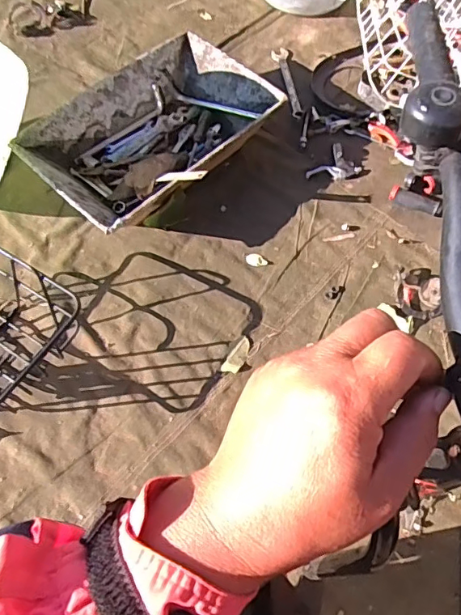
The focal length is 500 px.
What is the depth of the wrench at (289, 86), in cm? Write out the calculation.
Edge pixels: (278, 49), (302, 114)
Real size across the line of sight ≈ 16.0 cm
Size in pixels = √((302 − 278)² + (114 − 49)²) = 69 px
Depth = focal length × real size ÷ size in pixels = 500 × 16.0 ÷ 69 = 115.9 cm
